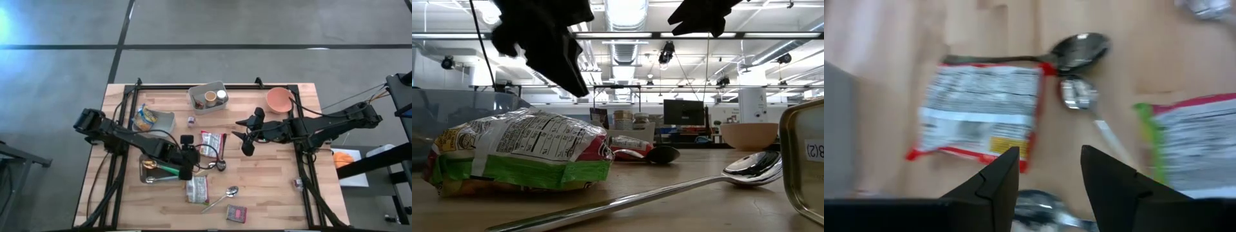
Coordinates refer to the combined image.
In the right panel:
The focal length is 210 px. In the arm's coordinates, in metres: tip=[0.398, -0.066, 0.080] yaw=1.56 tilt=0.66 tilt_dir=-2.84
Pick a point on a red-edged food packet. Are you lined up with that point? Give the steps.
Red-edged food packet: at (982, 110)
Spot straight below the gripper: (1065, 164)
Error right in the picture: about -0.074 m
Error up in the picture: about 0.049 m
Picture right, in the arm's axes = (cos(yaw), sin(yaw)) = (cos(1.56), sin(1.56)) = (0.011, 1.000)
Picture up, in the arm's axes = (-sin(yaw), cos(yaw)) = (-1.000, 0.011)
Move = error right * picture right + error up * picture up = -0.074 * (0.011, 1.000) + 0.049 * (-1.000, 0.011) = (-0.050, -0.073) m
New position = tip + move = (0.398, -0.066) + (-0.050, -0.073) = (0.348, -0.139) m
Distance to move = sqrt((-0.050)^2 + (-0.073)^2) = 0.088 m
Lined up (within 0.02 m)? 0.088 >= 0.02, so no
